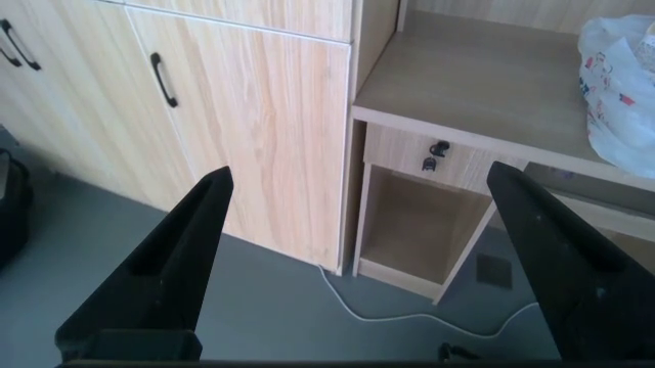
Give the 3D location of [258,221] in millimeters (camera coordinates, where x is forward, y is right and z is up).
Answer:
(1055, -215, -97)

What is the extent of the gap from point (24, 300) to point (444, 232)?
4.787ft

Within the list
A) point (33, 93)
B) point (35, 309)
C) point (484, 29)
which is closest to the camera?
point (484, 29)

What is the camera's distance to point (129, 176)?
1.18 m

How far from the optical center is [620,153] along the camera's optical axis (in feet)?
1.61

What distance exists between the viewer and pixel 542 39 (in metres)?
0.75

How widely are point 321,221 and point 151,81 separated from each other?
0.54 m

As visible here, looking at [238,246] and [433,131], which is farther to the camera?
[238,246]

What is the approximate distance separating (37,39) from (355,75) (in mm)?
769

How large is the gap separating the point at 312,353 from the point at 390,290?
325 mm

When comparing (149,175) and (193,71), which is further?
(149,175)

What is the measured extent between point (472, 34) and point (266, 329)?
39.56 inches

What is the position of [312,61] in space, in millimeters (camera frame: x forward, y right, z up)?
(566, -24, 220)

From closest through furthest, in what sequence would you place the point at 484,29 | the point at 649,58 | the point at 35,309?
the point at 649,58
the point at 484,29
the point at 35,309

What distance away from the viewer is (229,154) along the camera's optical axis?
83.7 cm

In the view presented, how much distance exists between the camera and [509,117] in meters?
0.58

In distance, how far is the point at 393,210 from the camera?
1213 mm

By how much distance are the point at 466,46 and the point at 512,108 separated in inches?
8.58

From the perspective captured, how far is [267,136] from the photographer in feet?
2.42

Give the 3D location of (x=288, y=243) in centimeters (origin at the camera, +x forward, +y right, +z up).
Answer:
(109.8, -12.7, -17.5)

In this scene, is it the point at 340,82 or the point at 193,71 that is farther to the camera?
the point at 193,71

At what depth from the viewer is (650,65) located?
541mm

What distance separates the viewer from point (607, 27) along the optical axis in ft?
1.91
